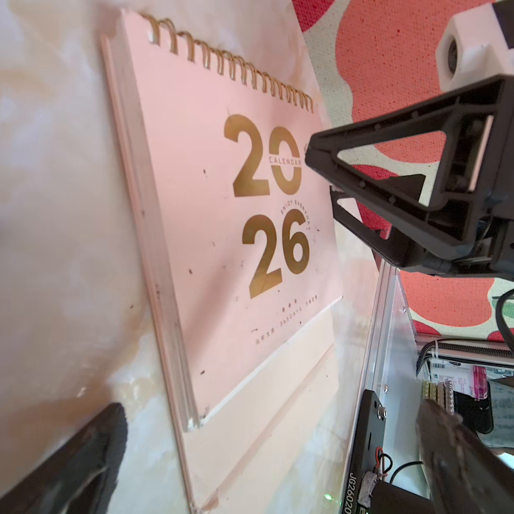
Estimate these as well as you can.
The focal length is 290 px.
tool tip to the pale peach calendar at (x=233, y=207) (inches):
3
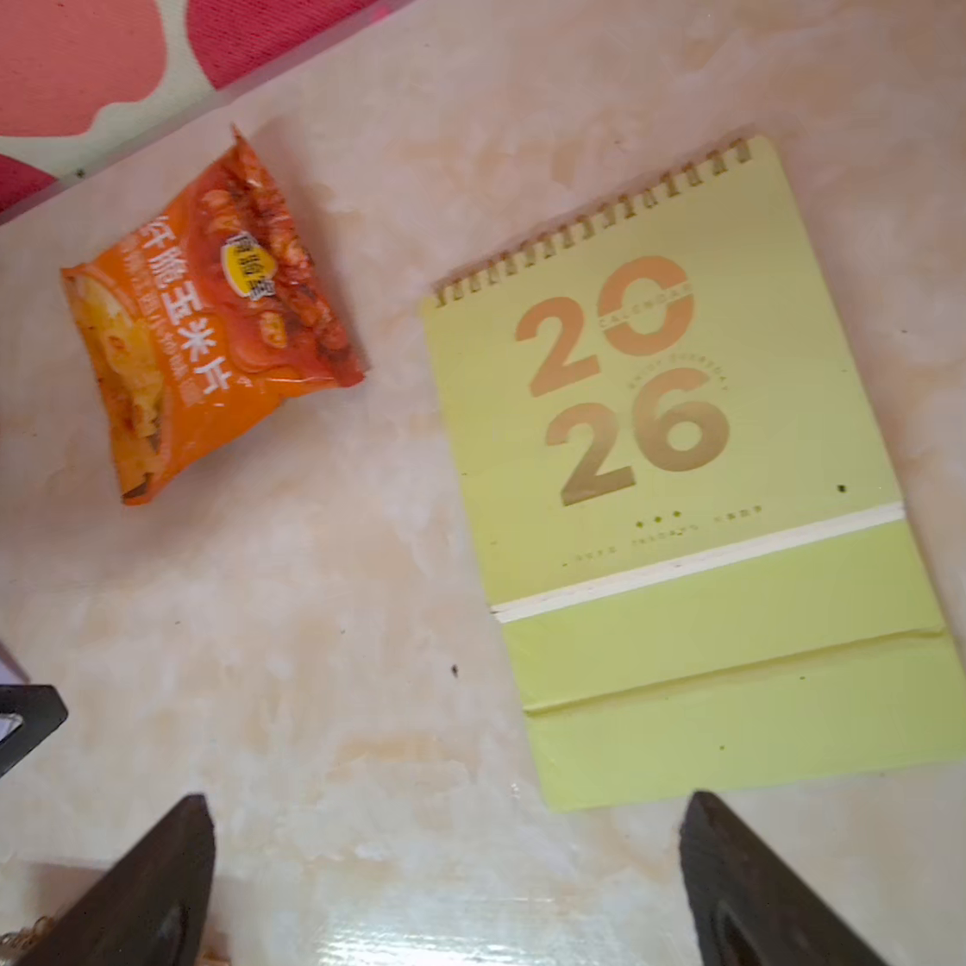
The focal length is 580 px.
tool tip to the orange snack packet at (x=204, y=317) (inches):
10
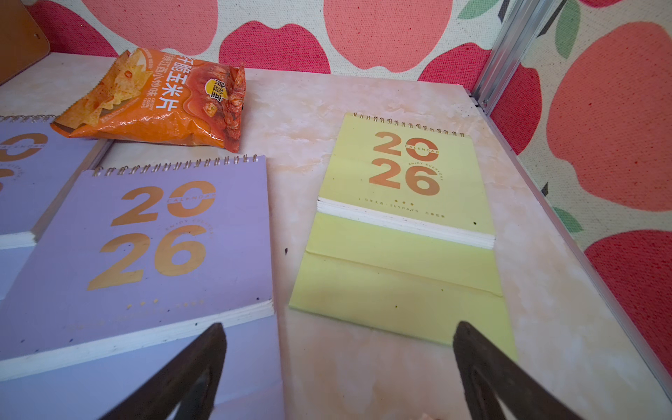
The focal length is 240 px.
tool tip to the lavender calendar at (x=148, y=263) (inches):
6
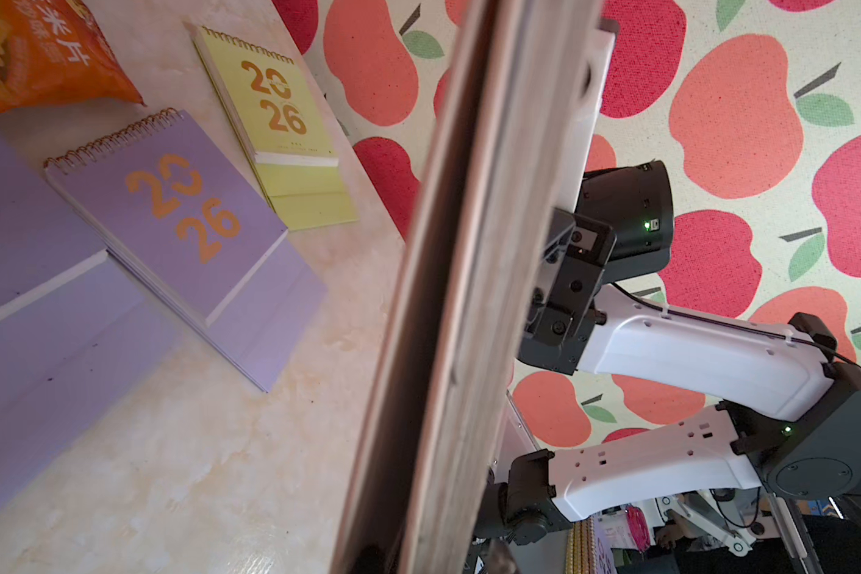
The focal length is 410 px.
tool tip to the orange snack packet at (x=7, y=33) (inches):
15
